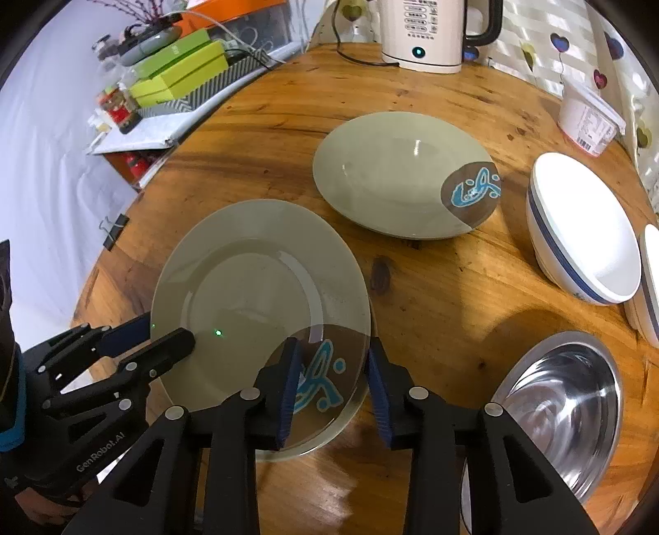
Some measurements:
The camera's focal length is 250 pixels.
[INFO] which nearer the surface at x=162, y=99 or the surface at x=455, y=325: The surface at x=455, y=325.
[INFO] camera-to-surface at x=322, y=213 distance: 19 cm.
[INFO] viewer distance to the surface at x=223, y=239: 15 cm.
[INFO] more remote of the surface at x=417, y=88 and the surface at x=371, y=157: The surface at x=417, y=88.
[INFO] the surface at x=455, y=325 to the surface at x=322, y=213 dist: 12 cm.
[INFO] the surface at x=230, y=195 depth: 21 cm.
